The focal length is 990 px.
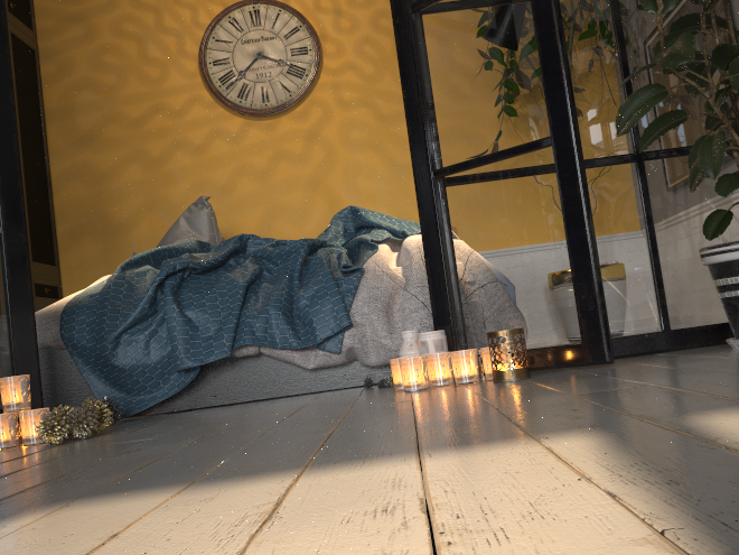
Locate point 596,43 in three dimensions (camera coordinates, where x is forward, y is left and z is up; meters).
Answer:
(3.21, -0.75, 0.77)

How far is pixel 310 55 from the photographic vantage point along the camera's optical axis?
19.3 ft

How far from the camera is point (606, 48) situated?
3.21 metres

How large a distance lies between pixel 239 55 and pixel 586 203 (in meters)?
3.64

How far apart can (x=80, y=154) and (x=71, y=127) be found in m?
0.17

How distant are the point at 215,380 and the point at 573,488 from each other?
9.42 feet

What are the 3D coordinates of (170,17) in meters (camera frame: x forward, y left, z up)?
(5.98, 1.20, 1.57)

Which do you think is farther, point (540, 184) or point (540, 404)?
point (540, 184)

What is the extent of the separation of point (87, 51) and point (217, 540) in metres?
5.54

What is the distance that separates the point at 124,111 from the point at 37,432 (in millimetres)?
3604

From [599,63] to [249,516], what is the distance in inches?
99.8

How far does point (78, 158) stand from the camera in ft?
19.5

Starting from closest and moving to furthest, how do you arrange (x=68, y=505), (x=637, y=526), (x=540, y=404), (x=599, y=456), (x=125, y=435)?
(x=637, y=526) < (x=599, y=456) < (x=68, y=505) < (x=540, y=404) < (x=125, y=435)

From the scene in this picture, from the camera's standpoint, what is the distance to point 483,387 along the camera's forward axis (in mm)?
2633

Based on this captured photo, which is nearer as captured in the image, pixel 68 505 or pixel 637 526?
pixel 637 526

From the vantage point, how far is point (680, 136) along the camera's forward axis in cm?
318

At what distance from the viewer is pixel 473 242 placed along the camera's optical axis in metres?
3.06

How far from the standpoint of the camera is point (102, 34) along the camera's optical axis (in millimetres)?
5991

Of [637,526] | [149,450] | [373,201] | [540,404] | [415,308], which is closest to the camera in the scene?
[637,526]

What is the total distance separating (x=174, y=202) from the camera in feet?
19.4

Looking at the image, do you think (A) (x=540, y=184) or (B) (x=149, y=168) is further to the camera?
(B) (x=149, y=168)

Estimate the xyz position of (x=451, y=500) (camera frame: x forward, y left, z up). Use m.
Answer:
(0.94, -0.08, -0.21)

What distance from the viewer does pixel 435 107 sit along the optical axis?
10.3ft
